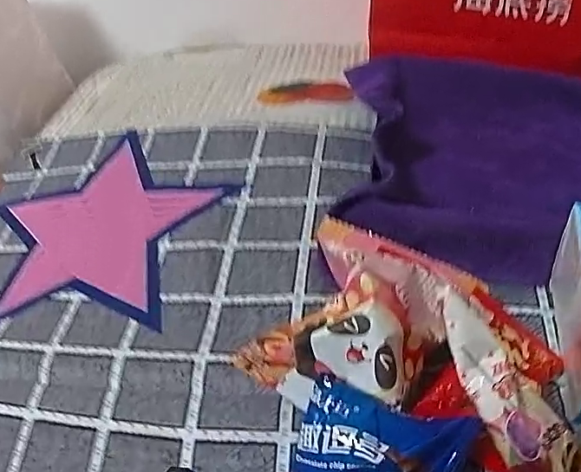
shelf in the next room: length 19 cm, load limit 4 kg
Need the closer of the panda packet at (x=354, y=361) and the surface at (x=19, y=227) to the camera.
the panda packet at (x=354, y=361)
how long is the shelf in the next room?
19 cm long
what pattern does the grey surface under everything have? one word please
checked
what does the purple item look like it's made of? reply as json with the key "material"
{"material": "fabric"}
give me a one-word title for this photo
snacks
